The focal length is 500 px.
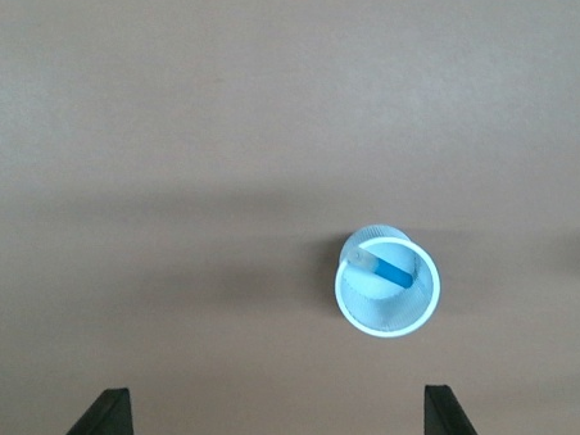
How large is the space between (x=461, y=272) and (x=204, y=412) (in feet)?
1.072

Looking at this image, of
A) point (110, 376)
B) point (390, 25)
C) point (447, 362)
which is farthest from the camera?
point (110, 376)

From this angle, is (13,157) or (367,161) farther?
(13,157)

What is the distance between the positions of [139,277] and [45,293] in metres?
0.110

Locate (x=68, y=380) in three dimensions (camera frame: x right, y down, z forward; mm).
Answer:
(-253, 187, 578)

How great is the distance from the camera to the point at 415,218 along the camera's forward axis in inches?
20.16

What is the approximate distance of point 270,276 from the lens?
53.7cm

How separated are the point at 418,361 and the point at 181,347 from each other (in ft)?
0.861

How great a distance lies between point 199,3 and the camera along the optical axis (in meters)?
0.496

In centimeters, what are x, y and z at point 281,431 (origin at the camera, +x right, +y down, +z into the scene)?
(-0.9, 24.3, 56.5)

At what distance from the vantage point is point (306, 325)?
542 millimetres

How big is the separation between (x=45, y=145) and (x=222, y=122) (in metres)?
0.192

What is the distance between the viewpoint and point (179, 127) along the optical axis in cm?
51.9

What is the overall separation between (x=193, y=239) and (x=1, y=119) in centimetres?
23.8

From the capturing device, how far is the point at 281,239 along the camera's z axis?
0.529 meters

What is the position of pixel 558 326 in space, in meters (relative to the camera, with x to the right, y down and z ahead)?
(0.287, 0.116, 0.516)

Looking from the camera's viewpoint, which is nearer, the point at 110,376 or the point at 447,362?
the point at 447,362

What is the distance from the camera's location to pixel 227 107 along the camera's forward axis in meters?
0.511

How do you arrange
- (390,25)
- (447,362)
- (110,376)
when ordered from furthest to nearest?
1. (110,376)
2. (447,362)
3. (390,25)

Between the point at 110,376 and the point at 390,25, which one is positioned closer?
the point at 390,25

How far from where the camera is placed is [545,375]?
52.7cm

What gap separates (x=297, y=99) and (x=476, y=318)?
29.9cm

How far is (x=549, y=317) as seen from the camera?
20.31 inches
